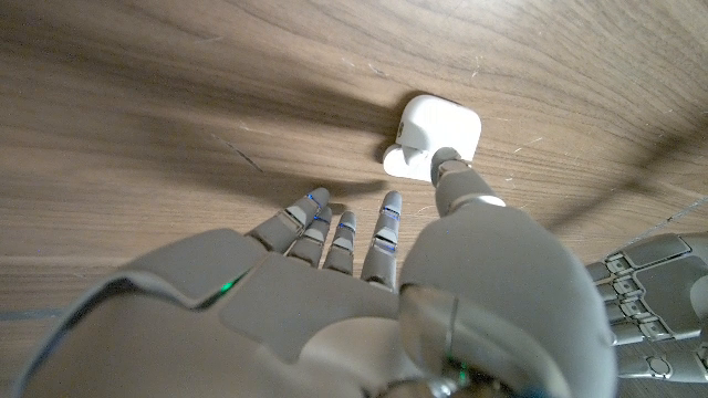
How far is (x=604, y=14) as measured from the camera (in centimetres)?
13.1

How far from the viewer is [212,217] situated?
0.155 meters

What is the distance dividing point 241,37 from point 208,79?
2.3cm

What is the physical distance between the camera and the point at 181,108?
113 millimetres

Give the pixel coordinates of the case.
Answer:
(435,135)

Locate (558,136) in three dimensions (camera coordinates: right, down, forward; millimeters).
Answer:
(146, -48, 180)

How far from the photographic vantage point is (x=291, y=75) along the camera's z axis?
0.115 metres

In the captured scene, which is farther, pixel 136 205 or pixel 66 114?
pixel 136 205

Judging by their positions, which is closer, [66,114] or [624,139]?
[66,114]

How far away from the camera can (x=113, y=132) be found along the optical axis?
4.43 inches

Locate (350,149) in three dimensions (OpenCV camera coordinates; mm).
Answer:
(-5, -32, 147)

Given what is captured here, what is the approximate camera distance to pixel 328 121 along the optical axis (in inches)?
5.22

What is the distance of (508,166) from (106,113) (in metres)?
0.238

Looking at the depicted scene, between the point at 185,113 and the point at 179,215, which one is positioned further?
the point at 179,215

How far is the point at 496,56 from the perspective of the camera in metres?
0.131

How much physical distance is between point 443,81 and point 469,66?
0.015 metres

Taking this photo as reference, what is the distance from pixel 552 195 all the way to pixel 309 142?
225mm

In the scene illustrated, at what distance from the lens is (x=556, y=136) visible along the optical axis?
0.588 ft
